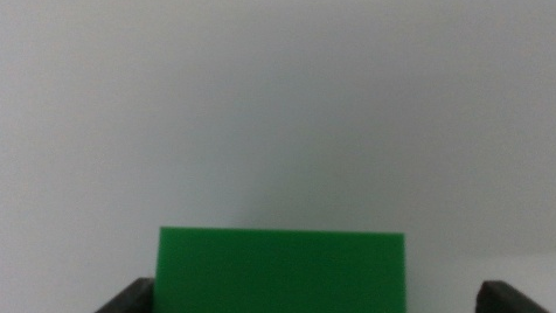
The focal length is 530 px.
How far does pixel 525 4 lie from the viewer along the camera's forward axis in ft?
0.547

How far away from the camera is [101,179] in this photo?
0.155 metres

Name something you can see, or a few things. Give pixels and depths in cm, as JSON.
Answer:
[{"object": "green cube", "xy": [280, 307], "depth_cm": 10.8}]

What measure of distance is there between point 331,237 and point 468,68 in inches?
3.22

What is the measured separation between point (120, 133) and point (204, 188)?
0.030 meters

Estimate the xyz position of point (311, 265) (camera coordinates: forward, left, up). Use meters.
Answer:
(0.110, -0.007, -0.023)

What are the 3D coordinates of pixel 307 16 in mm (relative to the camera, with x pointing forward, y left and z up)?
(166, -9, 43)

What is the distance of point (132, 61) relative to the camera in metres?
0.164

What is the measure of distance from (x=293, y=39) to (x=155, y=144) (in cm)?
5.3

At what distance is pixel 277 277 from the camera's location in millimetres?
109

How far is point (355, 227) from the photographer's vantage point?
0.157 meters

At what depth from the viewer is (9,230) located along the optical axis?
0.151 meters

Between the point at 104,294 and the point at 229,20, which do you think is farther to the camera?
the point at 229,20

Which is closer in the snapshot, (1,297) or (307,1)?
(1,297)

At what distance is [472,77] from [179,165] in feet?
0.304

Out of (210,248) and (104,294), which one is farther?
(104,294)

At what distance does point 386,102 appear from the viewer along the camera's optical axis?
0.529 feet

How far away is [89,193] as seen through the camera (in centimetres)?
15.3
